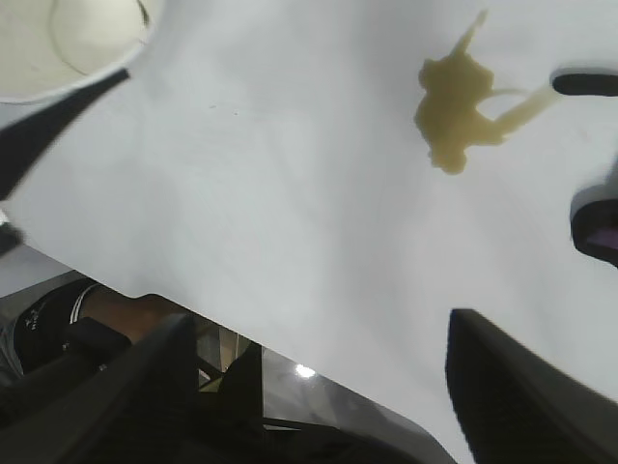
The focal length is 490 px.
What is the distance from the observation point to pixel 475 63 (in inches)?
11.09

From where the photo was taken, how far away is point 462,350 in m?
0.11

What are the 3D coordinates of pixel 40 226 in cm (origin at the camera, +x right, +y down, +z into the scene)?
(-32.6, 0.6, 59.9)

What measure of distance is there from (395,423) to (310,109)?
258 millimetres

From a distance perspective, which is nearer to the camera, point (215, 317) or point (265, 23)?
point (265, 23)

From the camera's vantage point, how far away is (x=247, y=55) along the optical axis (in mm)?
361

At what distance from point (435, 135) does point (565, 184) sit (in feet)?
0.25

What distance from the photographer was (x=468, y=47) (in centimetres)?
28.1

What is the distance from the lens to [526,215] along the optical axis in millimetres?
292

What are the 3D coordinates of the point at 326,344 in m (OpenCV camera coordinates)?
(0.013, 0.102, 0.409)

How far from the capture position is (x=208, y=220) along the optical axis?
440mm

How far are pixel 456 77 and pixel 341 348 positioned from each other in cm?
22.6

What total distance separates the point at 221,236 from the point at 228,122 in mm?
103

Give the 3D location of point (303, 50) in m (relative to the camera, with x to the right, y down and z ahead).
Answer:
(-0.005, -0.116, 0.337)

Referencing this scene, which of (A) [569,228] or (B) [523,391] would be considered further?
(A) [569,228]

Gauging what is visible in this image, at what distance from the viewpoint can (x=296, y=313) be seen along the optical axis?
0.42 meters

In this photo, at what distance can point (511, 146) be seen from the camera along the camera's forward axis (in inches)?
11.21

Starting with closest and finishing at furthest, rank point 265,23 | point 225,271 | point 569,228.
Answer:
point 569,228
point 265,23
point 225,271

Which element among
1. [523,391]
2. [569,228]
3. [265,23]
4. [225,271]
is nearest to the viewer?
[523,391]

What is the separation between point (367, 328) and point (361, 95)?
0.575ft

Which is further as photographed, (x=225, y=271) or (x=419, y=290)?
(x=225, y=271)

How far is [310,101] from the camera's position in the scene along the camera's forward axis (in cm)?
34.6

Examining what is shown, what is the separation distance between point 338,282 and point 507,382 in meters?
0.29
